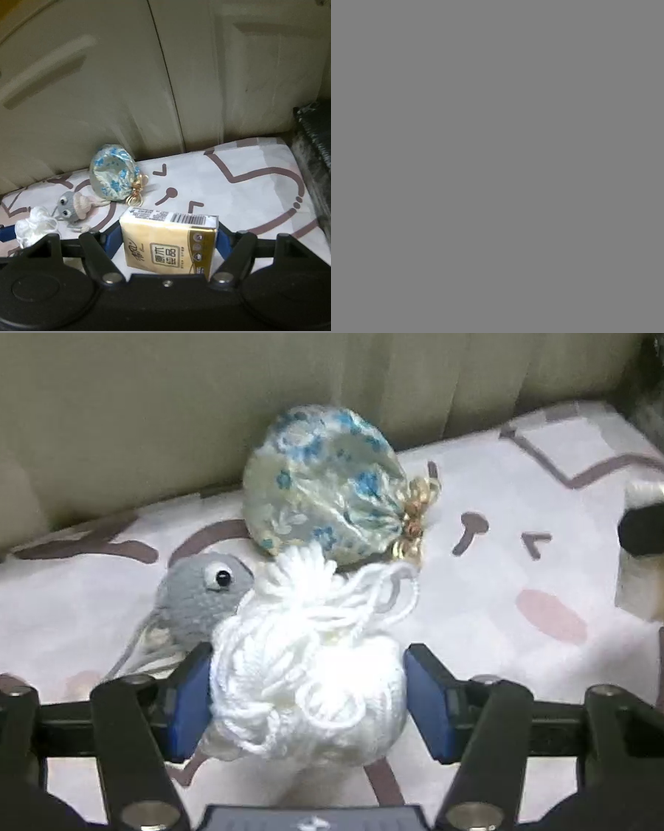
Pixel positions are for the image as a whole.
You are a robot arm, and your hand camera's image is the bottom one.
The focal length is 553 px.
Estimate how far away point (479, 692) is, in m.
0.11
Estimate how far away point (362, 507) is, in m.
0.30
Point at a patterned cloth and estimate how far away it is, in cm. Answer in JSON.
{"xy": [550, 654], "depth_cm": 27.7}
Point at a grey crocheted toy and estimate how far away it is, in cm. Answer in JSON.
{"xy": [203, 595], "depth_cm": 24.2}
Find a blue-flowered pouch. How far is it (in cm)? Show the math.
Position in the image: (326, 491)
Edge pixels: (243, 471), (432, 503)
Size in pixels = sqrt((432 - 243)^2 + (503 - 471)^2) = 192 px
Physical size: about 10.6 cm
Distance from the camera = focal length * physical size / size in pixels = 553 * 10.6 / 192 = 30.5 cm
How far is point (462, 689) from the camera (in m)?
0.11
